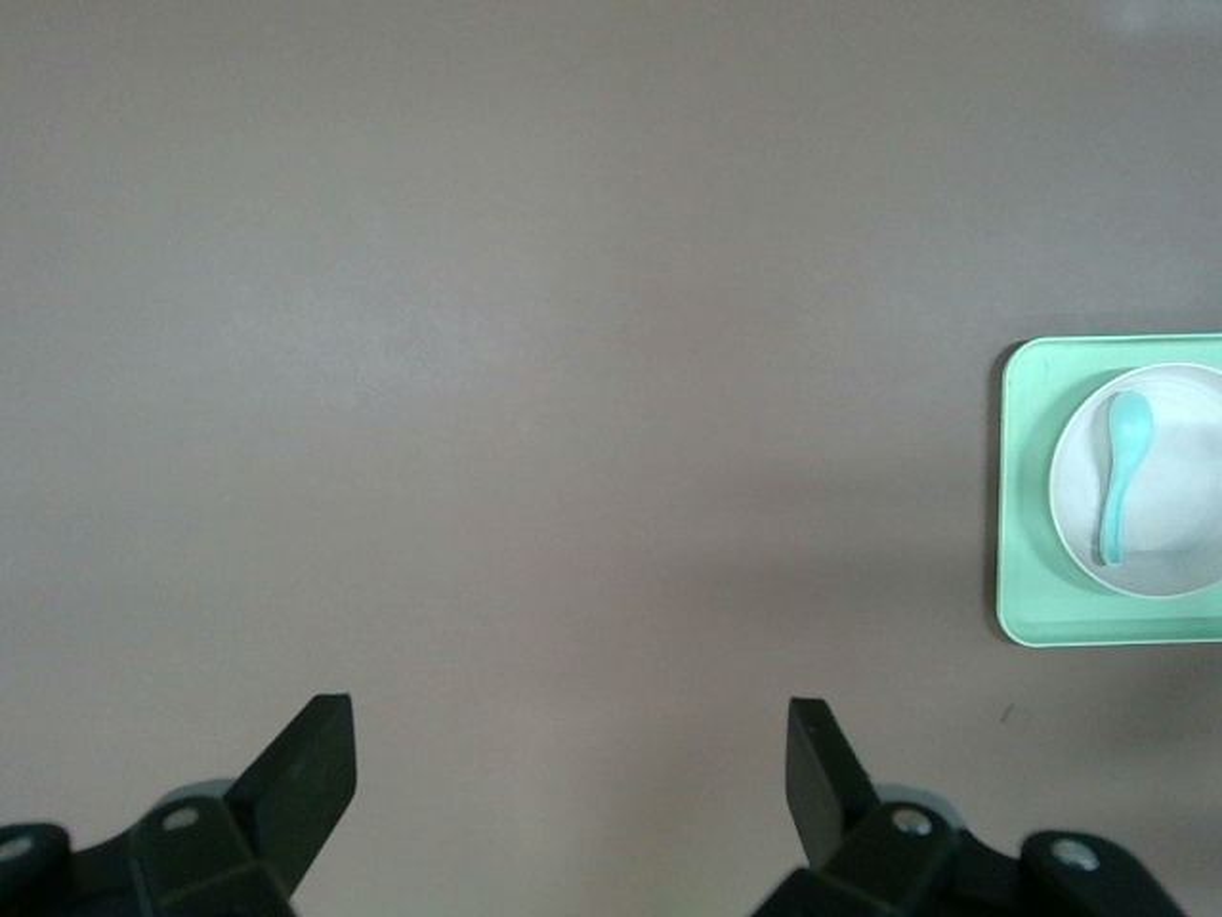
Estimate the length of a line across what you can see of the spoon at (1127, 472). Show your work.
Actual size: about 14.7 cm
Opposite edges: (1120, 565), (1134, 392)
Apparent size = sqrt((1134 - 1120)^2 + (565 - 392)^2) = 174 px
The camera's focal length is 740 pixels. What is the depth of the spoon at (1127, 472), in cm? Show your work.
Distance from the camera = focal length * actual size / apparent size = 740 * 14.7 / 174 = 62.5 cm
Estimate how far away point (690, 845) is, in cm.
66.6
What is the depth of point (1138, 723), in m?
0.66
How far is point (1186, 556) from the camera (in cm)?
63.1
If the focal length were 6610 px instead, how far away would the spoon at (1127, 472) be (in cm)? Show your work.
Distance from the camera = focal length * actual size / apparent size = 6610 * 14.7 / 174 = 558.4 cm
